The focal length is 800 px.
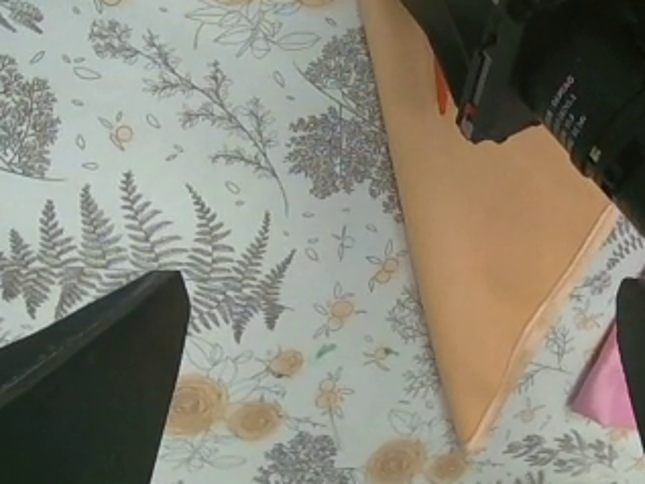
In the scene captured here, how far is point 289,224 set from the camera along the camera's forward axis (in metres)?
0.424

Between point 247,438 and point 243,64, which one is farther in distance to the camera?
point 247,438

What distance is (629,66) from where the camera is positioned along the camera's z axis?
26.0 cm

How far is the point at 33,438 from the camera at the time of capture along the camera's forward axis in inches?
3.77

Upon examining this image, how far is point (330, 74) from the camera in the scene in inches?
15.55

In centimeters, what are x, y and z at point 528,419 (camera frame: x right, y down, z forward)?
(14.1, 12.2, 54.1)

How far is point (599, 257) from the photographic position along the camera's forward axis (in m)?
0.500

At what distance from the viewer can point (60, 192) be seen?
1.253 feet

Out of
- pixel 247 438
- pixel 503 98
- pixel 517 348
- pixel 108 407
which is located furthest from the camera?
pixel 517 348

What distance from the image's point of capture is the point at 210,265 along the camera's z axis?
42.1 centimetres

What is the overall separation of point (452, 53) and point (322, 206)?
4.60 inches

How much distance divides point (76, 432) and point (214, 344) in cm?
33.6

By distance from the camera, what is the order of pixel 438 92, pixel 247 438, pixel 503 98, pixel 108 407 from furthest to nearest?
pixel 247 438
pixel 438 92
pixel 503 98
pixel 108 407

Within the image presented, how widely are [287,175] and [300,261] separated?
1.98 inches

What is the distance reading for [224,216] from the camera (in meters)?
0.411

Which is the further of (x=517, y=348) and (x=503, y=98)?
(x=517, y=348)

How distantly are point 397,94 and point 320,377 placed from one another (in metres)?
0.172

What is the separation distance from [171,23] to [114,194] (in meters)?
0.086

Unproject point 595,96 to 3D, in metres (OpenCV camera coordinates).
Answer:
(0.094, -0.050, 0.266)

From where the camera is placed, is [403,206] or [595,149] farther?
[403,206]

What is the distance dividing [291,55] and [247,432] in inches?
8.63

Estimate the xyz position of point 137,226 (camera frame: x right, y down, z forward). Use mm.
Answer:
(-89, -8, 400)

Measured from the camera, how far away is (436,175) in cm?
43.3
